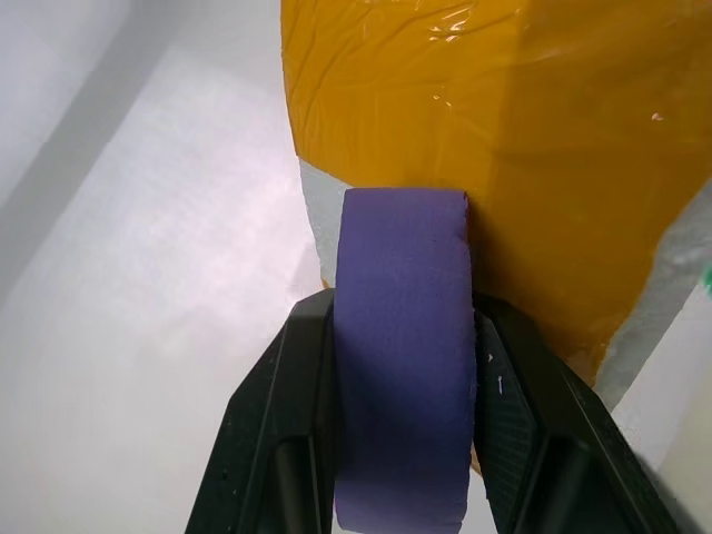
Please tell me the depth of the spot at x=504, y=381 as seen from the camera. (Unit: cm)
about 6.8 centimetres
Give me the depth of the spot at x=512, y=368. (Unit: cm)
about 6.6 centimetres
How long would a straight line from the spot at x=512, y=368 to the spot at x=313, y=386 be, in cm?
about 3.0 centimetres
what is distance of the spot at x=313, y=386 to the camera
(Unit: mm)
about 64 millimetres
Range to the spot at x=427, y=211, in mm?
about 81 millimetres
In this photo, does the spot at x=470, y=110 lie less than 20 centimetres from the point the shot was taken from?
yes
